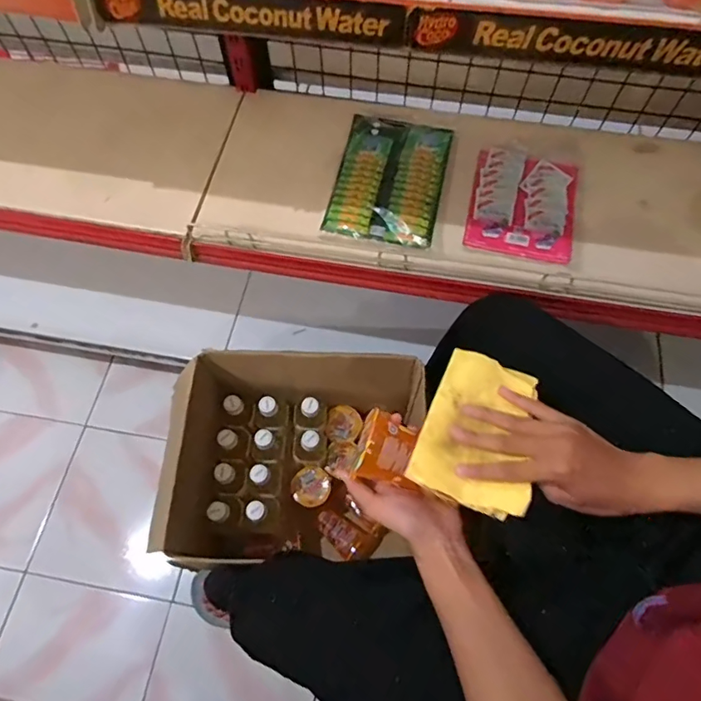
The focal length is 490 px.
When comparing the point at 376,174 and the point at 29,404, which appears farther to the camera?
the point at 29,404

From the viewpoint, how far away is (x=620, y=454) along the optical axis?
425mm

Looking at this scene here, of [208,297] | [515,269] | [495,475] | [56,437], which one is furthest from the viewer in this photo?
[56,437]

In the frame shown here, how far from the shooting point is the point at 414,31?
0.44m

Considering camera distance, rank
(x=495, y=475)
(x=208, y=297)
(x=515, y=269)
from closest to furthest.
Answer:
(x=495, y=475)
(x=515, y=269)
(x=208, y=297)

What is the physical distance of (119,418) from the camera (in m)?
1.08

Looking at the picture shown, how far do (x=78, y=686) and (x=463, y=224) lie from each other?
1037 millimetres

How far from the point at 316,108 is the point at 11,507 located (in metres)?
1.06

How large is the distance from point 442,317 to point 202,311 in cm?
50.8

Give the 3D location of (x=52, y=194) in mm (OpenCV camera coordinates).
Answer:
(-484, -253, 796)

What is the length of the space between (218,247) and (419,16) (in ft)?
1.48

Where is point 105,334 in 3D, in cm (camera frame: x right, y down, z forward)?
(-51.5, -3.4, 103.2)

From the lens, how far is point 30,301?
105.3 centimetres

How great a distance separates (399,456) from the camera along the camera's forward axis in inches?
17.68

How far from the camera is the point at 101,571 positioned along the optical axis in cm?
97.5

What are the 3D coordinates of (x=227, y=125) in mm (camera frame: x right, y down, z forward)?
(-228, -416, 907)

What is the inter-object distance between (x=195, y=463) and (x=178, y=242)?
35.9 cm

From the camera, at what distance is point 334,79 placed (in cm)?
91.0

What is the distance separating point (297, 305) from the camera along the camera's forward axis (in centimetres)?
104.4

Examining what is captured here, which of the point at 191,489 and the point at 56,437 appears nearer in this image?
the point at 191,489

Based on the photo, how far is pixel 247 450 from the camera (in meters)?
0.90

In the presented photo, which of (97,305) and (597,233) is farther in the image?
(97,305)

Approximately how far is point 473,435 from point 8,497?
1107 mm
